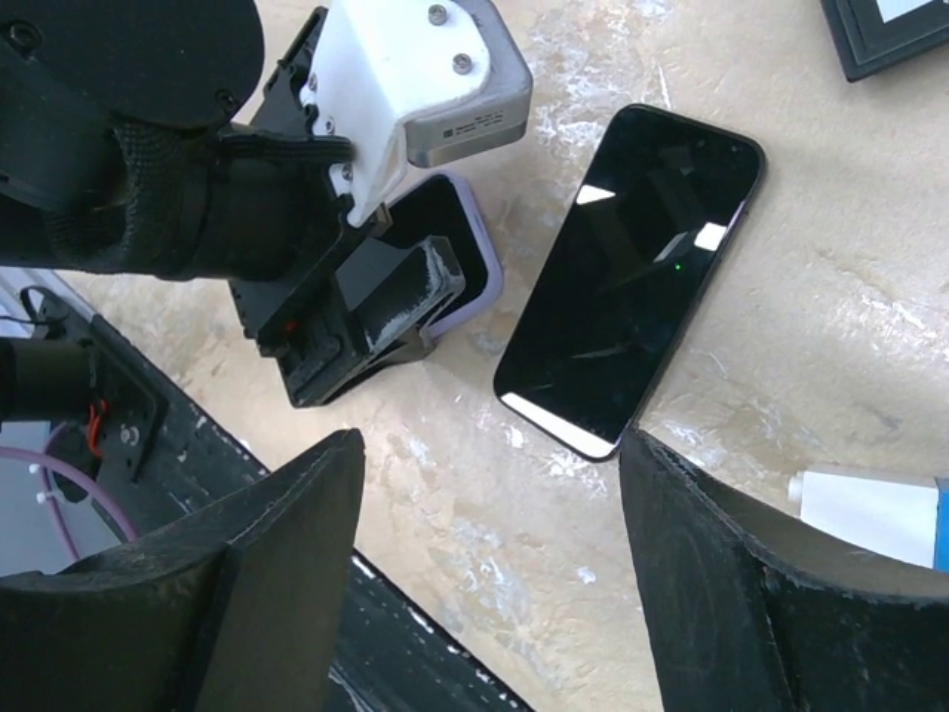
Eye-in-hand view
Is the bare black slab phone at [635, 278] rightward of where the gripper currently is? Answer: Yes.
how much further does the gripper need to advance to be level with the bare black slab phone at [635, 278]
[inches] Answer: Looks like 5 inches.
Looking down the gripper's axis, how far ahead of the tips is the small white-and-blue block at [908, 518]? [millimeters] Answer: About 18 millimeters along the axis.
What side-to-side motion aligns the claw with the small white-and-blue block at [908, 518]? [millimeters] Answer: 130 millimeters right, more or less.
